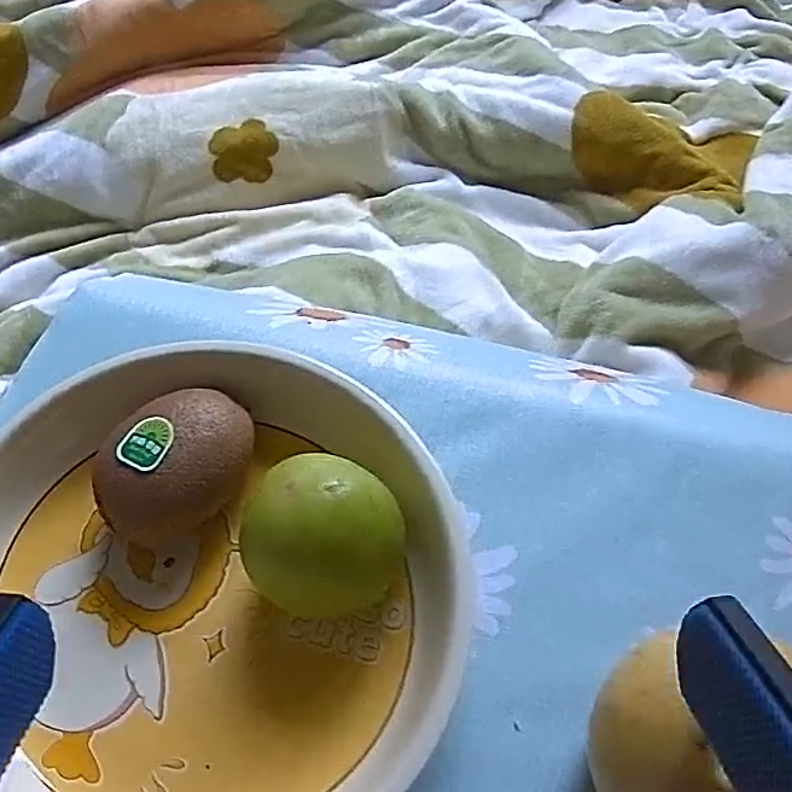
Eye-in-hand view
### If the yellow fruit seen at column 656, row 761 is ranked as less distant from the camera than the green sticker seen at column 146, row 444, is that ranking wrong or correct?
correct

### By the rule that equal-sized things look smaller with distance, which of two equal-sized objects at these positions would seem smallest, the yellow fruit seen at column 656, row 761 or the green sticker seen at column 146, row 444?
the green sticker

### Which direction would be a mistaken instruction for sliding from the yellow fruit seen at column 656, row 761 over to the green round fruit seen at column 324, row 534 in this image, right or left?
right

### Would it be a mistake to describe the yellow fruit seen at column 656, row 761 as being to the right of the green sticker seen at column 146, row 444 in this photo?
no

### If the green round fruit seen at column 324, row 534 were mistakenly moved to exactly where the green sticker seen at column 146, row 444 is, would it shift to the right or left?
left

